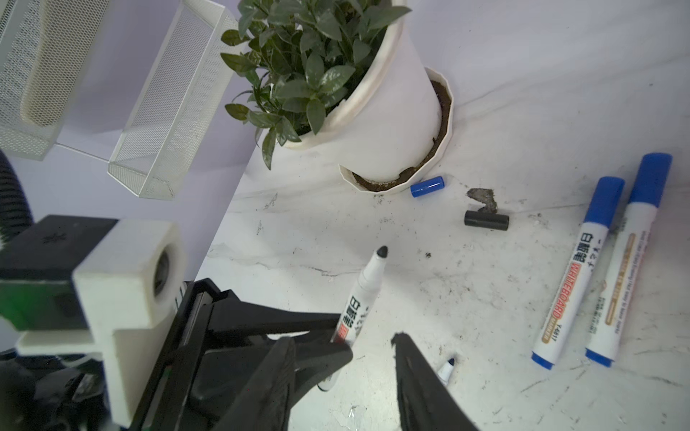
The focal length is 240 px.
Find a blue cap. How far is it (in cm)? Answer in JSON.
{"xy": [609, 186], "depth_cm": 17.4}
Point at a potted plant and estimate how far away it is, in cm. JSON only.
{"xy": [303, 54], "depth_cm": 18.3}
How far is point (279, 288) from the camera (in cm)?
39.6
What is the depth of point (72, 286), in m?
0.07
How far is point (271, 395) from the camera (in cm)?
6.9
